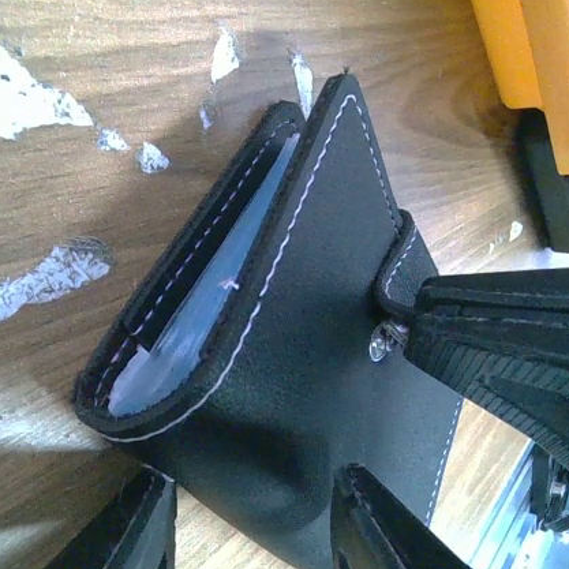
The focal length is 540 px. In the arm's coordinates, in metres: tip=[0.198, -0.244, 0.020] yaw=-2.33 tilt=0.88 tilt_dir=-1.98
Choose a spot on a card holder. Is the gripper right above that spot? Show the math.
Card holder: pixel (281, 400)
Where the gripper would land: (251, 499)
Gap right in the image ≈ -0.001 m
Gap up in the image ≈ 0.020 m
Image right, in the arm's axes = (cos(yaw), sin(yaw)) = (cos(-2.33), sin(-2.33)) = (-0.688, -0.725)
Image up, in the arm's axes = (-sin(yaw), cos(yaw)) = (0.725, -0.688)
Move = gap right × image right + gap up × image up = -0.001 × (-0.688, -0.725) + 0.020 × (0.725, -0.688) = (0.015, -0.013) m
Goal = tip + move = (0.198, -0.244) + (0.015, -0.013) = (0.213, -0.257) m
Length of the move = √(0.015² + (-0.013)²) = 0.01985 m
Lined up (within 0.02 m)? 0.01985 < 0.02, so yes
